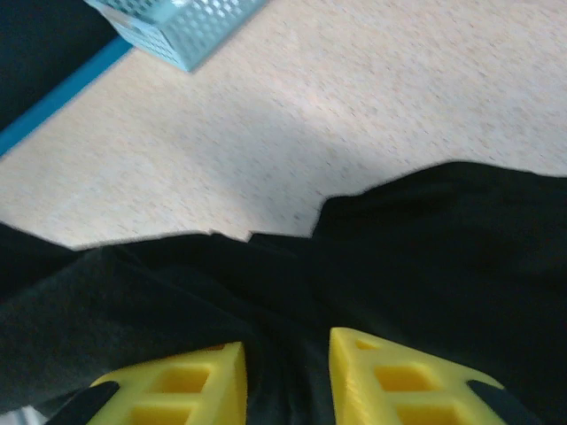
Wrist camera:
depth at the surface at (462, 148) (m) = 0.34
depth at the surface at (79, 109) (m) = 0.55
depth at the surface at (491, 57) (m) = 0.38
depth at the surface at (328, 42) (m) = 0.46
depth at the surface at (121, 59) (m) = 0.58
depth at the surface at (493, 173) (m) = 0.29
